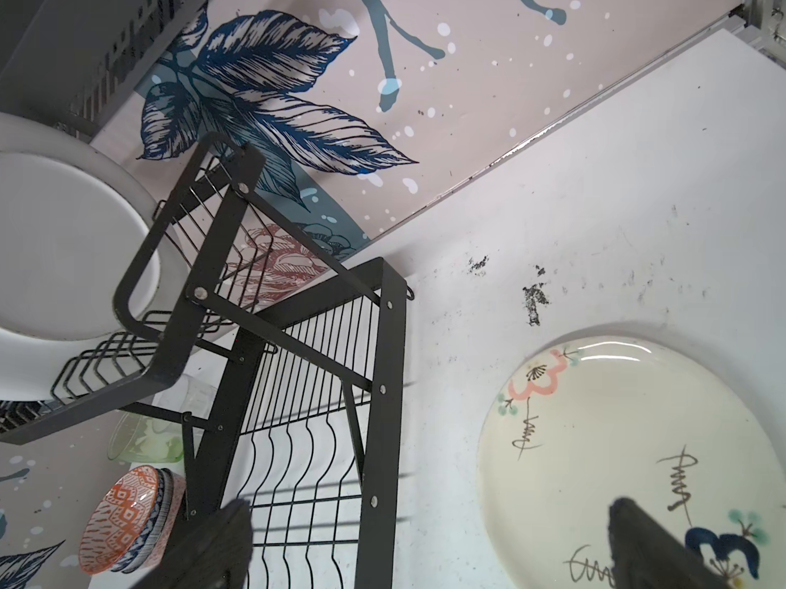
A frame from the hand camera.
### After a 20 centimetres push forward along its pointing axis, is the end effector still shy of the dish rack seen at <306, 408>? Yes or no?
Yes

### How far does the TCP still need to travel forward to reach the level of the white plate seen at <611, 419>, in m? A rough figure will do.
About 0.15 metres

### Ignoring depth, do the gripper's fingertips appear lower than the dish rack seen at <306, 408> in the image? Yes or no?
Yes

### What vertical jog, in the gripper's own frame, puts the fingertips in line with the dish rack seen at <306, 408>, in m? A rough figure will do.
Down 0.23 metres

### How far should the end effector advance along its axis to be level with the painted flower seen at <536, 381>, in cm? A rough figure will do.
About 19 centimetres

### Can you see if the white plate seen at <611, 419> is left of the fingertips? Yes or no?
No

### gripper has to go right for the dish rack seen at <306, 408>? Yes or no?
No

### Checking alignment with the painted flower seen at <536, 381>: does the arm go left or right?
Right

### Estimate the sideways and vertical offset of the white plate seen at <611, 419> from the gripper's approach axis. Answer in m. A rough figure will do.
Right 0.15 metres; down 0.11 metres

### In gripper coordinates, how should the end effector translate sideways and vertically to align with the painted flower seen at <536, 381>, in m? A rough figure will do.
Right 0.10 metres; down 0.11 metres

